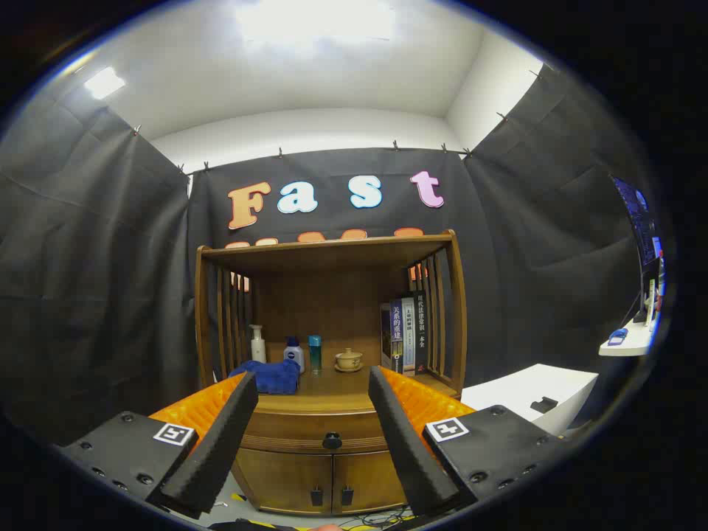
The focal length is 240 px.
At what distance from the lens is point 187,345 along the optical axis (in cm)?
101.2

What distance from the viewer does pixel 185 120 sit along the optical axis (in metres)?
1.560

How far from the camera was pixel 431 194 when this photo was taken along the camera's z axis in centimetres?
142.8

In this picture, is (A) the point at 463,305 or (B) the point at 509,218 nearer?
(A) the point at 463,305

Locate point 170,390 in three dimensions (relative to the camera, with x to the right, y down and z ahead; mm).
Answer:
(-898, 755, 767)

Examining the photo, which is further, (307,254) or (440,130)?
(440,130)

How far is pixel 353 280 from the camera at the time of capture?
2.776 feet

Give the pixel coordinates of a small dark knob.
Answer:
(332, 441)

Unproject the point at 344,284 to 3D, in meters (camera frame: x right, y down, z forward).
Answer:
(-0.032, 0.076, 0.842)

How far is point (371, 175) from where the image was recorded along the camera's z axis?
1.432m

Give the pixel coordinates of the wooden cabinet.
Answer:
[322, 473]

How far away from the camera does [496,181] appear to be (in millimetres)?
1347

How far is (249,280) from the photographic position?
79.4 centimetres

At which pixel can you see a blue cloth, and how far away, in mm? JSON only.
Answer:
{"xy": [272, 375], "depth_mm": 558}

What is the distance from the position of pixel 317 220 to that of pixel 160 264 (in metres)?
0.935

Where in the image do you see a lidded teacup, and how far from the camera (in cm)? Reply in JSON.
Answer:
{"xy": [348, 360], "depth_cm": 72.3}

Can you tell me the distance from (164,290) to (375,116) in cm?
251.5

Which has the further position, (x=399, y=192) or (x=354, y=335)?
(x=399, y=192)

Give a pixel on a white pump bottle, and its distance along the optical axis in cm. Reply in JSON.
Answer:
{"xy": [257, 344], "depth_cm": 68.8}

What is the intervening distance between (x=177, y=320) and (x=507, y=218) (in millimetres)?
2088

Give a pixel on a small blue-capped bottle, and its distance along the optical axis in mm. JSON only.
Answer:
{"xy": [294, 354], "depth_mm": 711}

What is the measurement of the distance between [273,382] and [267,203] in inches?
46.31

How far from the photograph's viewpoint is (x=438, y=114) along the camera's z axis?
2094 millimetres
